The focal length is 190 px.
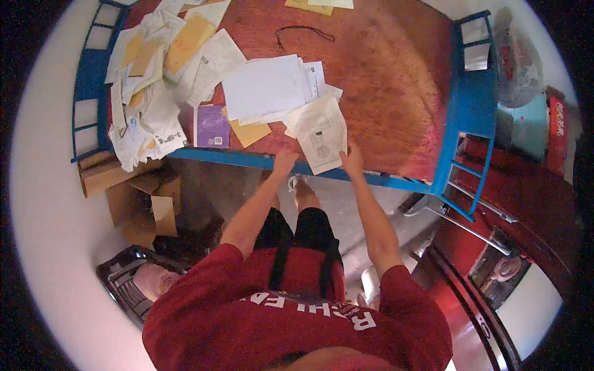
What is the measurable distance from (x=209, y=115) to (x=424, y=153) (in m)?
0.89

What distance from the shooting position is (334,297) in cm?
42.0

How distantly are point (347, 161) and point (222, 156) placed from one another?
484 mm

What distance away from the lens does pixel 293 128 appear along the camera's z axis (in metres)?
0.67

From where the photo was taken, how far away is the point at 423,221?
1129 mm

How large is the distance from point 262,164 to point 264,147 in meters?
0.08

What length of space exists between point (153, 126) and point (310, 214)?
73.3 centimetres

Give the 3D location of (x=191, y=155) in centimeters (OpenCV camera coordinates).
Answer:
(-44.7, -11.2, 70.6)

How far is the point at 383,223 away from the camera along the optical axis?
0.41 m

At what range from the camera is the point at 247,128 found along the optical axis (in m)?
0.67

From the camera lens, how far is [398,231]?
1.32 meters

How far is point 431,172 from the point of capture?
689 mm

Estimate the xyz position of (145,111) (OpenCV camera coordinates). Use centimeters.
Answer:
(-63.1, -29.3, 55.3)

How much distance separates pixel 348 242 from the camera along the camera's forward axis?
1.17 m

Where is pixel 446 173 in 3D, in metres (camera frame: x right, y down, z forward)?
(0.678, -0.037, 0.669)

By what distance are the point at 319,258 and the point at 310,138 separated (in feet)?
1.38

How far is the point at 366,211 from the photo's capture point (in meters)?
0.46

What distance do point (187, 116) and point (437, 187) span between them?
113.7cm
